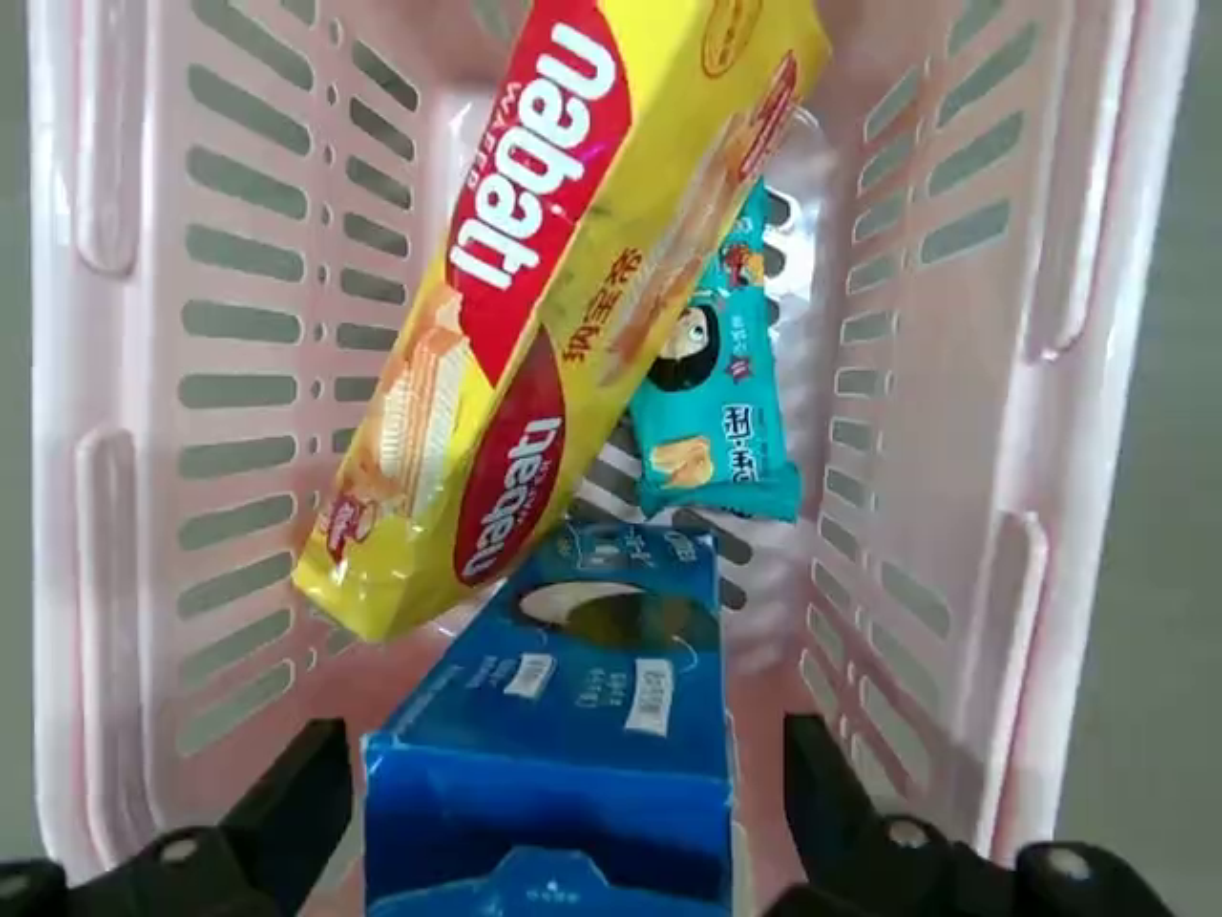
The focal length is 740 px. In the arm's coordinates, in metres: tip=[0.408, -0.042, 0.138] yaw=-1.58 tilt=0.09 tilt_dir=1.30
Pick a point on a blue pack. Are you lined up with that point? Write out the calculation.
Blue pack: pixel (556, 765)
Spot straight below the gripper: (572, 720)
Gap right in the image ≈ 0.004 m
Gap up in the image ≈ 0.012 m, after correcting for the viewing angle (in raw pixels, the point is below the landing spot)
Image right, in the arm's axes = (cos(yaw), sin(yaw)) = (cos(-1.58), sin(-1.58)) = (-0.009, -1.000)
Image up, in the arm's axes = (-sin(yaw), cos(yaw)) = (1.000, -0.009)
Move = gap right × image right + gap up × image up = 0.004 × (-0.009, -1.000) + 0.012 × (1.000, -0.009) = (0.012, -0.004) m
New position = tip + move = (0.408, -0.042) + (0.012, -0.004) = (0.420, -0.046) m
Distance to move = √(0.012² + (-0.004)²) = 0.013 m
Lined up (within 0.02 m)? 0.013 < 0.02, so yes
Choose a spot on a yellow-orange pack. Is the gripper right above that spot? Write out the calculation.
Yellow-orange pack: pixel (556, 285)
Spot straight below the gripper: (572, 720)
Gap right in the image ≈ -0.006 m
Gap up in the image ≈ 0.094 m
Image right, in the arm's axes = (cos(yaw), sin(yaw)) = (cos(-1.58), sin(-1.58)) = (-0.009, -1.000)
Image up, in the arm's axes = (-sin(yaw), cos(yaw)) = (1.000, -0.009)
Move = gap right × image right + gap up × image up = -0.006 × (-0.009, -1.000) + 0.094 × (1.000, -0.009) = (0.094, 0.005) m
New position = tip + move = (0.408, -0.042) + (0.094, 0.005) = (0.502, -0.037) m
Distance to move = √(0.094² + 0.005²) = 0.094 m
Lined up (within 0.02 m)? 0.094 ≥ 0.02, so no
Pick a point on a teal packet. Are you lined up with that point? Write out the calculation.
Teal packet: pixel (713, 392)
Spot straight below the gripper: (572, 720)
Gap right in the image ≈ 0.032 m
Gap up in the image ≈ 0.068 m
Image right, in the arm's axes = (cos(yaw), sin(yaw)) = (cos(-1.58), sin(-1.58)) = (-0.009, -1.000)
Image up, in the arm's axes = (-sin(yaw), cos(yaw)) = (1.000, -0.009)
Move = gap right × image right + gap up × image up = 0.032 × (-0.009, -1.000) + 0.068 × (1.000, -0.009) = (0.068, -0.033) m
New position = tip + move = (0.408, -0.042) + (0.068, -0.033) = (0.476, -0.075) m
Distance to move = √(0.068² + (-0.033)²) = 0.076 m
Lined up (within 0.02 m)? 0.076 ≥ 0.02, so no
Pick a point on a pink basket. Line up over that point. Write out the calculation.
Pink basket: pixel (134, 285)
Spot straight below the gripper: (572, 720)
Gap right in the image ≈ -0.089 m
Gap up in the image ≈ 0.092 m
Image right, in the arm's axes = (cos(yaw), sin(yaw)) = (cos(-1.58), sin(-1.58)) = (-0.009, -1.000)
Image up, in the arm's axes = (-sin(yaw), cos(yaw)) = (1.000, -0.009)
Move = gap right × image right + gap up × image up = -0.089 × (-0.009, -1.000) + 0.092 × (1.000, -0.009) = (0.093, 0.088) m
New position = tip + move = (0.408, -0.042) + (0.093, 0.088) = (0.501, 0.046) m
Distance to move = √(0.093² + 0.088²) = 0.128 m
Lined up already (within 0.02 m)? 0.128 ≥ 0.02, so no
